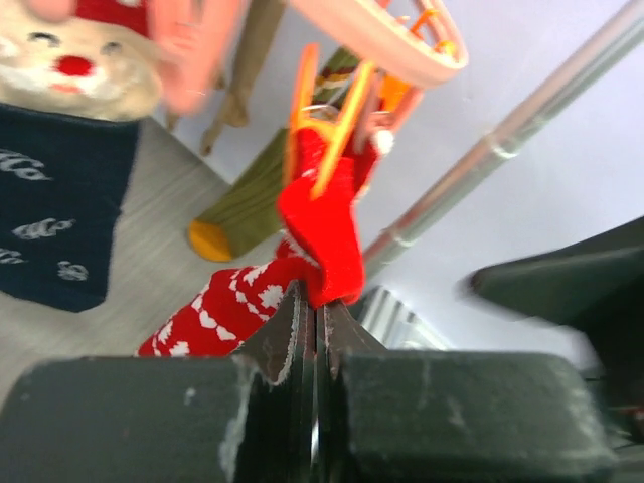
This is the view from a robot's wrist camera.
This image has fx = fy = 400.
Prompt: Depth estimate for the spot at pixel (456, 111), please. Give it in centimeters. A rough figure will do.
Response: 46 centimeters from the camera.

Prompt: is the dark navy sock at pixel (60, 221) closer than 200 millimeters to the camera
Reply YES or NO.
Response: NO.

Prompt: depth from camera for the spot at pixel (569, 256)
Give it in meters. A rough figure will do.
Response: It's 0.16 meters away.

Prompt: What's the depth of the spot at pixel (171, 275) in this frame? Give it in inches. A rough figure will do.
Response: Roughly 18 inches.

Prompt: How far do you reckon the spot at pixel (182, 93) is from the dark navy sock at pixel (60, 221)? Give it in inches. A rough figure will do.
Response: About 5 inches.

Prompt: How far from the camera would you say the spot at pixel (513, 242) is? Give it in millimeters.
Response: It's roughly 527 millimeters from the lens.

